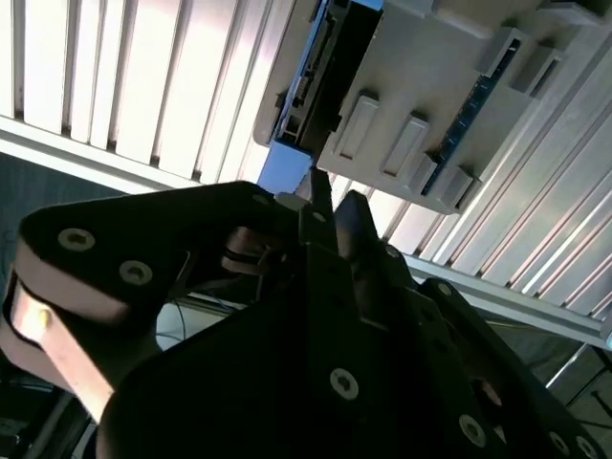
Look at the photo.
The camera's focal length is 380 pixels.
The z-distance from the camera to the grey holder at (449,57) is 0.292 meters.
The Euclidean distance from point (520,342) to the grey holder at (449,57) measures 1.534 meters.
The distance between the lens and point (183,214) is 0.092 meters.
As for point (30,23) and point (520,342), the farther away is point (520,342).
